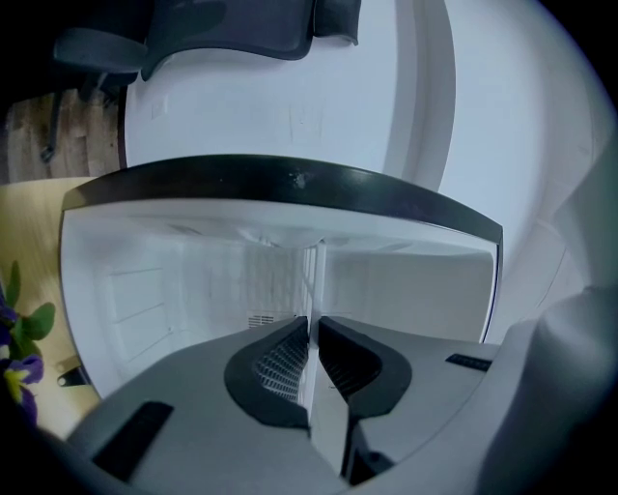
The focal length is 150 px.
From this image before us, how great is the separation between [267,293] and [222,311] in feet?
0.315

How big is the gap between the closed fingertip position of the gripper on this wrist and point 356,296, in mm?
179

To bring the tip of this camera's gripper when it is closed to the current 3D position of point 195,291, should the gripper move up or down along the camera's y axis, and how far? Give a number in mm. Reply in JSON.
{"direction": "down", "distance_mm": 30}

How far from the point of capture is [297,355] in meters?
0.088

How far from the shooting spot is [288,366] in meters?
0.077

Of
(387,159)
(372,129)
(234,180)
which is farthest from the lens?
(387,159)

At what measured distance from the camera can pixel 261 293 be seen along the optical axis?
0.245m

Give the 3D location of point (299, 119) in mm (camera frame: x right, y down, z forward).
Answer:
(-33, -421, 389)

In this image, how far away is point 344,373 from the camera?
7.3 cm

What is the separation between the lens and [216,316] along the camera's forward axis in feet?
0.759

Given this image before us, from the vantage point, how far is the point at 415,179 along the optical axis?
484mm

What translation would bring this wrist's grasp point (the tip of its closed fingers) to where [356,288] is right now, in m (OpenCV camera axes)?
(0.081, 0.025, 0.154)

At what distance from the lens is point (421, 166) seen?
1.454 ft

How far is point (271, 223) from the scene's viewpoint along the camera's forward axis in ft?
0.198

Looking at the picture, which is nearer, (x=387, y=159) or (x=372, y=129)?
(x=372, y=129)

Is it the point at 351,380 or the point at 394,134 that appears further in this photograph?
the point at 394,134

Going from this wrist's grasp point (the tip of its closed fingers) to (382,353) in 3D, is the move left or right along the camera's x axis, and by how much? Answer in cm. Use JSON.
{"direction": "right", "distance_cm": 2.6}

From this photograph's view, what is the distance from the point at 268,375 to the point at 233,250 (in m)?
0.220

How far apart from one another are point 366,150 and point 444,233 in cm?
53.0

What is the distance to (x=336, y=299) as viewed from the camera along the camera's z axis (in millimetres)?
260

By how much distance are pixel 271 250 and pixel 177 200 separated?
20.2 cm

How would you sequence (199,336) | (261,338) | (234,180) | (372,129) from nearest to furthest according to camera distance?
(234,180) < (261,338) < (199,336) < (372,129)

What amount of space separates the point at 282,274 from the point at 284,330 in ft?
0.549

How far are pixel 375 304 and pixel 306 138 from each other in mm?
519

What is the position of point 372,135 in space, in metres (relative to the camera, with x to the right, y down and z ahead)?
(0.221, -0.396, 0.421)

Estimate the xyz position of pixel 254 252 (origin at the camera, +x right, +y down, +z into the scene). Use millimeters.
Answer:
(-96, 10, 243)
